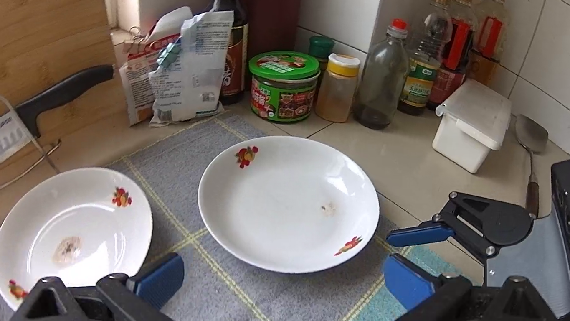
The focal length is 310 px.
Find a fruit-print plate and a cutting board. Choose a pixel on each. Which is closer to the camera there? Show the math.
Fruit-print plate: pixel (287, 204), depth ≈ 33.3 cm
Cutting board: pixel (41, 34), depth ≈ 24.4 cm
Comparison: 24.4 < 33.3
Answer: cutting board
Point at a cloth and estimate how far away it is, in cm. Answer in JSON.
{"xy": [226, 298], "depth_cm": 24.8}
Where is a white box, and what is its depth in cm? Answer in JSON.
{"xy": [475, 115], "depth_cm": 40.6}
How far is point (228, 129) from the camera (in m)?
0.423
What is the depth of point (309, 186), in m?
0.350
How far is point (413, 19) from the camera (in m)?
0.456
